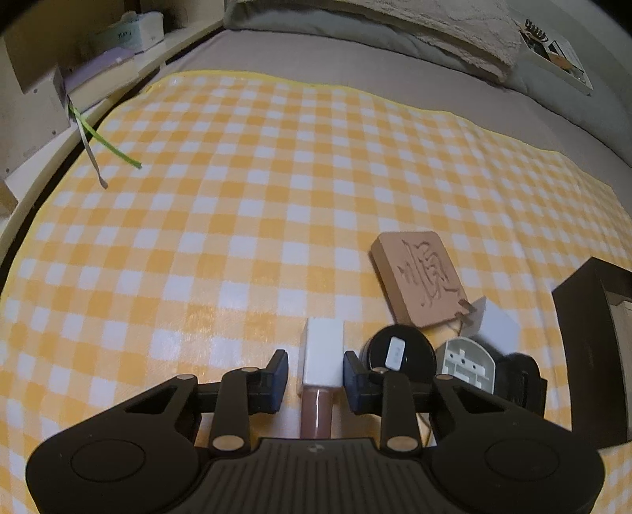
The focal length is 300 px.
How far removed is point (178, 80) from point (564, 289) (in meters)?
0.548

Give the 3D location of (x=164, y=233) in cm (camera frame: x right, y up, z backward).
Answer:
(-11.7, 4.3, -20.6)

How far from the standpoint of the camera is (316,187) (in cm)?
25.6

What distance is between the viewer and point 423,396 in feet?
0.319

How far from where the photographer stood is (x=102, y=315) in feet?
0.542

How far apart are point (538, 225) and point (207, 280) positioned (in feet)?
1.250

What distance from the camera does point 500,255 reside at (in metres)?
0.259

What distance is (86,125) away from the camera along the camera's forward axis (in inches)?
8.99

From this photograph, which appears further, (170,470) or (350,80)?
(350,80)

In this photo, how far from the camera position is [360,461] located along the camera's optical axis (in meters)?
0.056

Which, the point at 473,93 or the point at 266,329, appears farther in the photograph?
the point at 473,93

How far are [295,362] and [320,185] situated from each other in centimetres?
16.1

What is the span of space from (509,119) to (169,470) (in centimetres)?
70.4

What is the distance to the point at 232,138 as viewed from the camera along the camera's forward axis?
0.271 metres

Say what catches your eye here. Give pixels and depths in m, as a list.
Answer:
- yellow-checked cloth (245, 206): 0.232 m

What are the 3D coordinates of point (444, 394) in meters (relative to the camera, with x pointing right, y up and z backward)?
(0.041, -0.034, -0.084)

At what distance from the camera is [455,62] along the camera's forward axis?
20.56 inches

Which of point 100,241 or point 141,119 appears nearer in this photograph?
point 100,241
